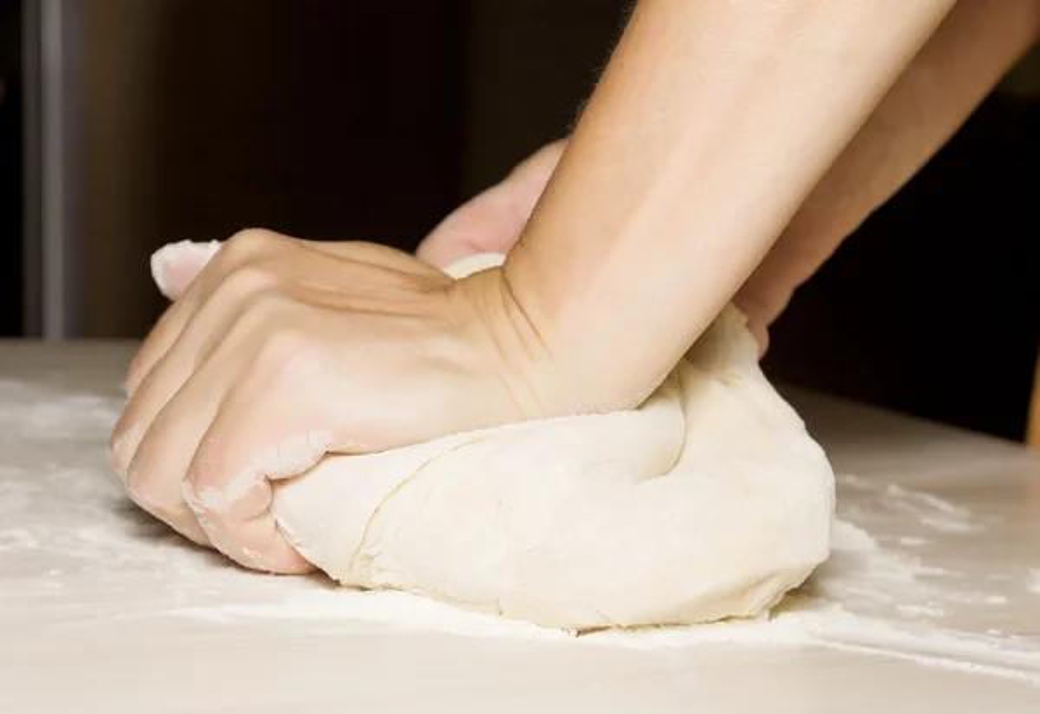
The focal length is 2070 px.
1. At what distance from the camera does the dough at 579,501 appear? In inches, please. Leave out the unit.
26.4
